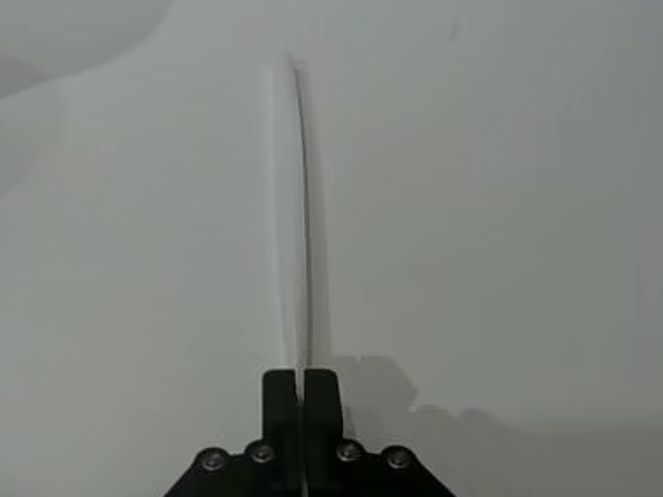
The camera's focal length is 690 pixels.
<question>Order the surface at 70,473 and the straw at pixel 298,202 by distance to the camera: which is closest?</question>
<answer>the surface at 70,473</answer>
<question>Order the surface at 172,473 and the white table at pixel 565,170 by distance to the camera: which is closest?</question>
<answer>the surface at 172,473</answer>
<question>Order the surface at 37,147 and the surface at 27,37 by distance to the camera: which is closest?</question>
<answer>the surface at 37,147</answer>
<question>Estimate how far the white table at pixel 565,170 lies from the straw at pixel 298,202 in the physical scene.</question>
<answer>approx. 0.100 m</answer>
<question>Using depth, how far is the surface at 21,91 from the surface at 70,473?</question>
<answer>approx. 0.153 m</answer>
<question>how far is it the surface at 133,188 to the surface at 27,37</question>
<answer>approx. 0.101 m</answer>
